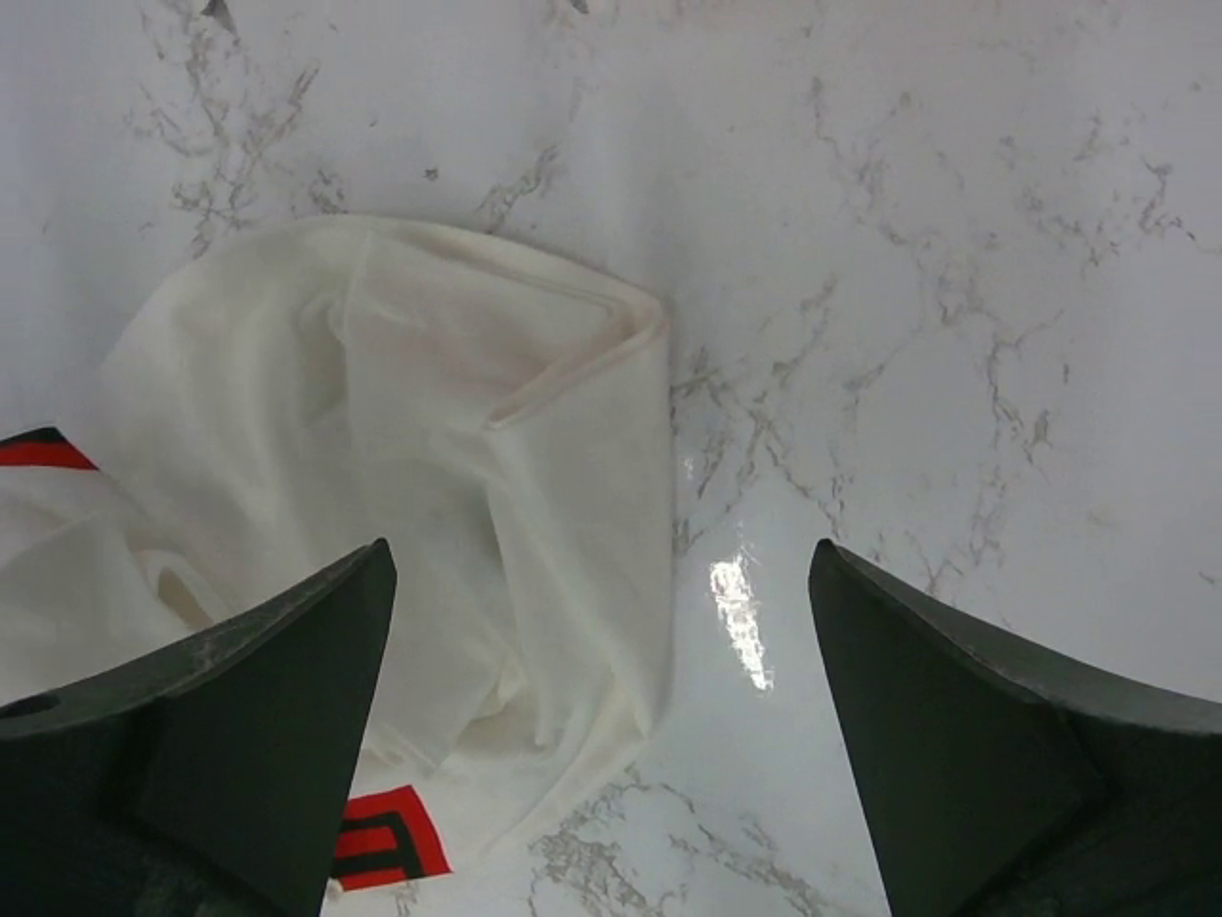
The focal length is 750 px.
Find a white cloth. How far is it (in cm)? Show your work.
Location: (340, 383)
Edges: (74, 405), (669, 621)
Apparent size = sqrt((669 - 74)**2 + (621 - 405)**2) = 633 px
True size ~ 23.6 cm
Distance from the camera = focal length * true size / apparent size = 750 * 23.6 / 633 = 28.0 cm
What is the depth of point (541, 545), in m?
0.27
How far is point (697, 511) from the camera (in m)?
0.27
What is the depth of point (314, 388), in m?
0.27
